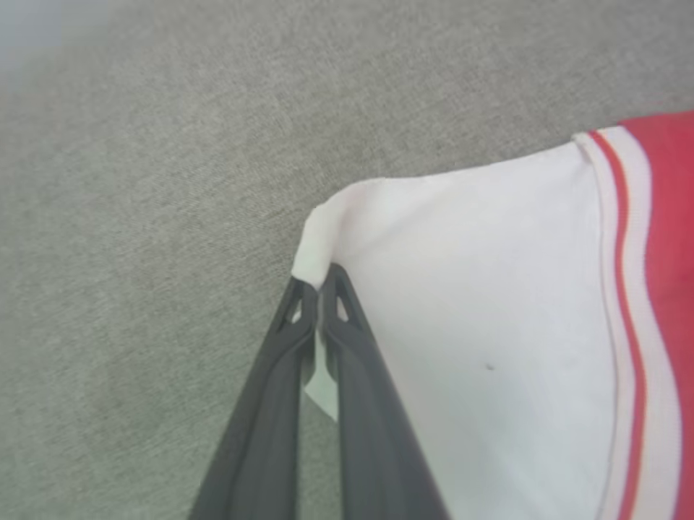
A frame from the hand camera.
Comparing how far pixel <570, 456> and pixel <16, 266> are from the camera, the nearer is pixel <570, 456>.
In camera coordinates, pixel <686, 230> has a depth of five inches.
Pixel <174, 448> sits five inches from the camera.
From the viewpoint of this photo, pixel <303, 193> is five inches away.
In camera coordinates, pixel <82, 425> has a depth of five inches.
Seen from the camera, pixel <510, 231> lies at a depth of five inches.
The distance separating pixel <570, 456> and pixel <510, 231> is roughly three inches.
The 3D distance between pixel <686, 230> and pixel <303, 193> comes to five inches.
